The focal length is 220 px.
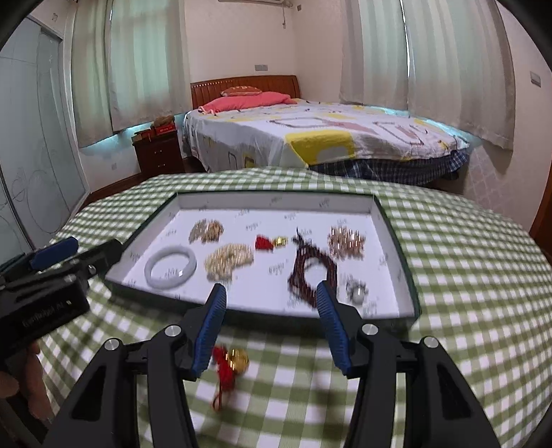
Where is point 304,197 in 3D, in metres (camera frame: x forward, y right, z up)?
(0.326, 0.043, 0.040)

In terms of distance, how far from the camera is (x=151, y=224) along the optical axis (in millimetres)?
290

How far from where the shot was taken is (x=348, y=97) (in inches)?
70.91

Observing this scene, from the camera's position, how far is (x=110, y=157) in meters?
1.84

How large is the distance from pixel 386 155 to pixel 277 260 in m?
0.64

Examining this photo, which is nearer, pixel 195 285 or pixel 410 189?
pixel 195 285

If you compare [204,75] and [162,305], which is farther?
[204,75]

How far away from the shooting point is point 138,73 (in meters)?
1.51

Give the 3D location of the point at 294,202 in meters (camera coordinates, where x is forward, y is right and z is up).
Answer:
(0.331, 0.028, 0.033)

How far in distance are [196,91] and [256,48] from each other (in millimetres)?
948

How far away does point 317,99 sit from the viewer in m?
2.29

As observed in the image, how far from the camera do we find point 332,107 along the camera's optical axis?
4.878 ft

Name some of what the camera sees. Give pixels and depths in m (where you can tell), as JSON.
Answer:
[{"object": "gold bell", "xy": [231, 364], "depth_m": 0.140}, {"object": "dark red bead bracelet", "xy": [313, 272]}, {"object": "red-and-gold charm", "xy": [272, 242], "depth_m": 0.272}, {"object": "pale jade bangle", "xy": [170, 266]}, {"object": "shallow white-lined box", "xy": [277, 200], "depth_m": 0.335}]

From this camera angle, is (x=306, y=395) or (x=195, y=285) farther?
(x=195, y=285)

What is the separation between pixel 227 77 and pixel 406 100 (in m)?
1.93

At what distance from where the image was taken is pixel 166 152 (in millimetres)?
1862

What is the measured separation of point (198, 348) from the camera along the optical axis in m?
0.07

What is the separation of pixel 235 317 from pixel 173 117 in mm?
2245
